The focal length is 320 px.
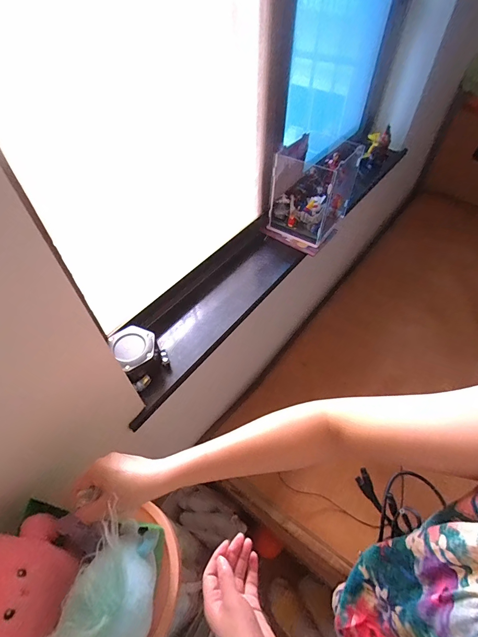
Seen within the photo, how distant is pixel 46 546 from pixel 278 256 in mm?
828

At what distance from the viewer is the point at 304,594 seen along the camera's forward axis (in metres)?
1.132

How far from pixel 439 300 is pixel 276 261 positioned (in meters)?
0.915

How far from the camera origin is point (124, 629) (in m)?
0.329

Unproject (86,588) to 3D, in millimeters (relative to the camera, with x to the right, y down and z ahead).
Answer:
(-156, 275, 330)

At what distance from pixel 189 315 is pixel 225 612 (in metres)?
0.592

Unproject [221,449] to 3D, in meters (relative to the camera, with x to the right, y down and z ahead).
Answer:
(-0.023, 0.167, 0.410)

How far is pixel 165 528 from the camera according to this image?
1.770 feet

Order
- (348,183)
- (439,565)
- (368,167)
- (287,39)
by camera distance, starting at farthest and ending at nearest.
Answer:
(368,167), (348,183), (287,39), (439,565)

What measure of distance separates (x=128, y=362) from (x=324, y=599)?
1.126 meters

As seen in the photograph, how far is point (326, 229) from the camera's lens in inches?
40.90

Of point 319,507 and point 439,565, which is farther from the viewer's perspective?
point 319,507

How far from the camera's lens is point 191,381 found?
4.099 feet

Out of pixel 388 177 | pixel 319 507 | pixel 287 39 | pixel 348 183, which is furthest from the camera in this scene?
pixel 388 177

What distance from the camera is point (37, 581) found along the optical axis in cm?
39.3

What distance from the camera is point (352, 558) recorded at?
2.744 feet

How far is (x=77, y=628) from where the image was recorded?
0.306 m

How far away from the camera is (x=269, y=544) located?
47.01 inches

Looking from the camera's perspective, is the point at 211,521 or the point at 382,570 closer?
the point at 382,570

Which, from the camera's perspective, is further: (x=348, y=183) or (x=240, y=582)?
(x=348, y=183)

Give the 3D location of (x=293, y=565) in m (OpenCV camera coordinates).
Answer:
(0.197, 0.895, 1.174)

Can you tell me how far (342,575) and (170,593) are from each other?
0.575 m

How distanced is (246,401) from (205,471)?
93.6cm
